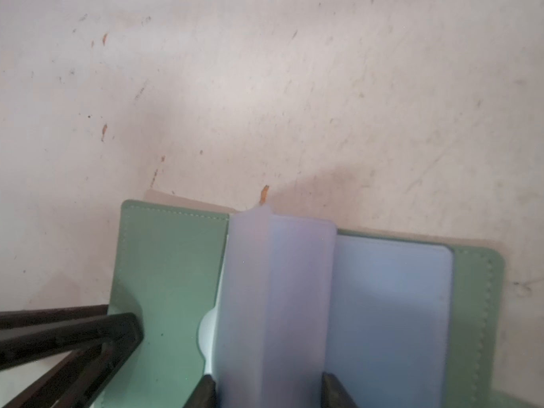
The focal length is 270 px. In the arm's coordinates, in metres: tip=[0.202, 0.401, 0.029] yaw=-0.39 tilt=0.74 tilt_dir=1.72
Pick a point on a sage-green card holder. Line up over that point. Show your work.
Sage-green card holder: at (168, 268)
Going straight down, the gripper lands at: (261, 389)
Gap right in the picture ≈ -0.056 m
Gap up in the picture ≈ 0.042 m
Picture right, in the arm's axes = (cos(yaw), sin(yaw)) = (cos(-0.39), sin(-0.39)) = (0.925, -0.380)
Picture up, in the arm's axes = (-sin(yaw), cos(yaw)) = (0.380, 0.925)
Move = gap right * picture right + gap up * picture up = -0.056 * (0.925, -0.380) + 0.042 * (0.380, 0.925) = (-0.036, 0.060) m
New position = tip + move = (0.202, 0.401) + (-0.036, 0.060) = (0.166, 0.461) m
Length of the move = sqrt((-0.036)^2 + 0.060^2) = 0.070 m
Already lined up (within 0.02 m)? 0.070 >= 0.02, so no
